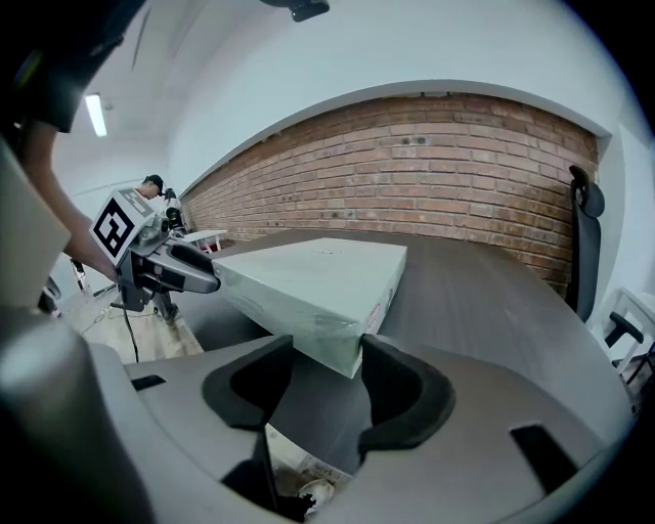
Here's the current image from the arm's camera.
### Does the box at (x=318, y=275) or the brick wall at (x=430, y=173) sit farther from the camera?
The brick wall.

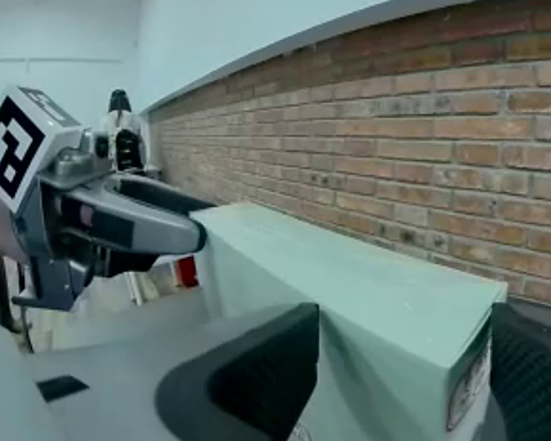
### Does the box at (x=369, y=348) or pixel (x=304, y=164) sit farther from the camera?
Pixel (x=304, y=164).

